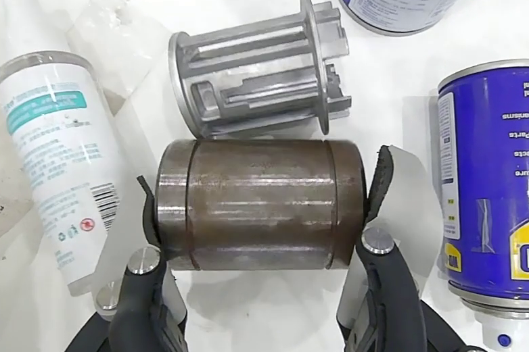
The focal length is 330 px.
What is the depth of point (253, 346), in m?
0.151
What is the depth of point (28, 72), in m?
0.126
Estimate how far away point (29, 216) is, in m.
0.154
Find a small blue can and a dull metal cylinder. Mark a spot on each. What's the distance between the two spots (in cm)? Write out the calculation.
Small blue can: pixel (502, 192), depth ≈ 11.6 cm
Dull metal cylinder: pixel (235, 205), depth ≈ 10.4 cm
Difference across the image ≈ 9.6 cm
Depth difference = 11.6 - 10.4 = 1.2 cm
Straight-line distance = √(difference across the image² + depth difference²) = √(9.6² + 1.2²) = 9.7 cm
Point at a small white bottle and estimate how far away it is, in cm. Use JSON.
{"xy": [57, 115], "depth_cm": 12.5}
